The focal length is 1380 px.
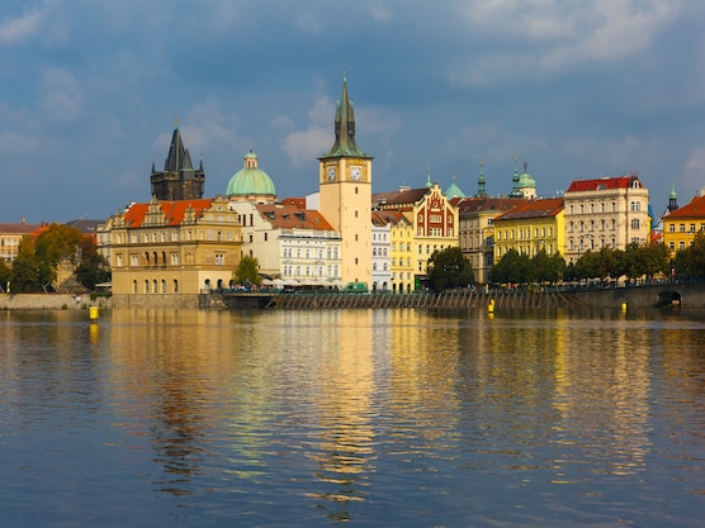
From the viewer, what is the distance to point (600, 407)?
125 feet

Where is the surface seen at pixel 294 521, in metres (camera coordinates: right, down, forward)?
(-0.98, 4.36, 23.37)

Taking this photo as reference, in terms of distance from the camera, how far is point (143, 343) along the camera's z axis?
71686 millimetres

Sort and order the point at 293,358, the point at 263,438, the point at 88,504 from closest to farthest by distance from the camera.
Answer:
the point at 88,504, the point at 263,438, the point at 293,358

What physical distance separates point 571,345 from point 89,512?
46651 millimetres

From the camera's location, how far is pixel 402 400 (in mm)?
39861

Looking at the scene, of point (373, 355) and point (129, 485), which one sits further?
point (373, 355)

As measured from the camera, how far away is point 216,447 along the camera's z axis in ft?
99.9

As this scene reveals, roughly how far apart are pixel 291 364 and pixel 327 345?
15.3 metres

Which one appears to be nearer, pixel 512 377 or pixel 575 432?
pixel 575 432

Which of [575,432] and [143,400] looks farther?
[143,400]

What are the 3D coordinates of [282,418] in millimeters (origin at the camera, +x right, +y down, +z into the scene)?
(-1812, 3984, 35522)

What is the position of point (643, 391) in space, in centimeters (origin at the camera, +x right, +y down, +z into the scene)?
(896, 394, 4234)

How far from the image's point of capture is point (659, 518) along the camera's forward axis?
23537mm

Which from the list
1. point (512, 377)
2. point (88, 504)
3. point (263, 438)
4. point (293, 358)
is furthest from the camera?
point (293, 358)

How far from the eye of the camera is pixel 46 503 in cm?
2486

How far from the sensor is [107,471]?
27791 mm

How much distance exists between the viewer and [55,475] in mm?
27395

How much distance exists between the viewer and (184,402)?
129ft

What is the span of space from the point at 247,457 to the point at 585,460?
7.09m

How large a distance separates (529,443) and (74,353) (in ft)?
118

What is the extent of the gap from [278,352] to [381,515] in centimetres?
3950

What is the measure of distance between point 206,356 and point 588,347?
1872cm
